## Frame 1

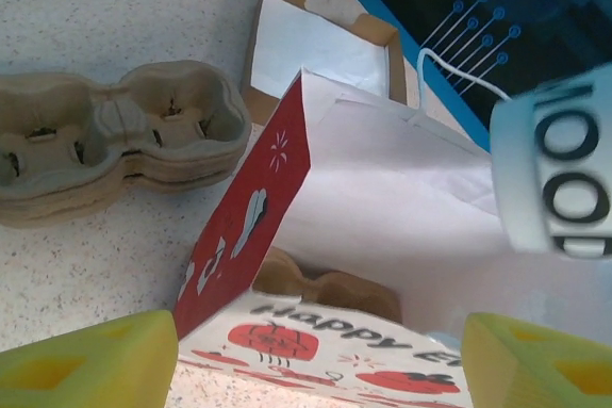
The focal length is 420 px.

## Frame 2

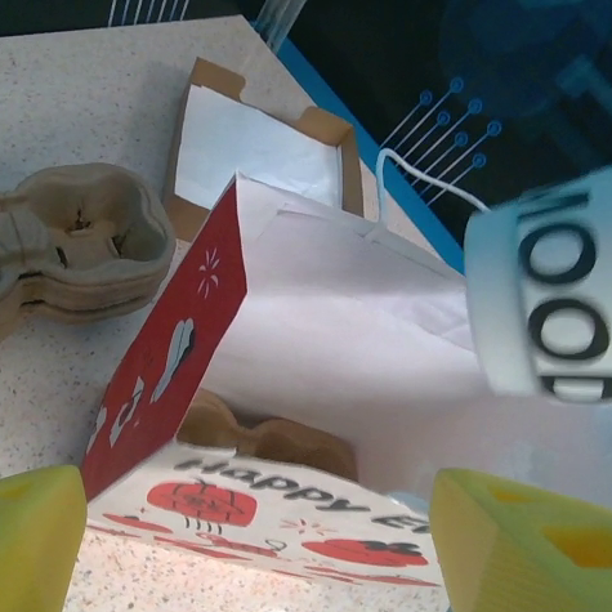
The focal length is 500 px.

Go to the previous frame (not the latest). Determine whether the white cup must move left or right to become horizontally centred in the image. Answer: left
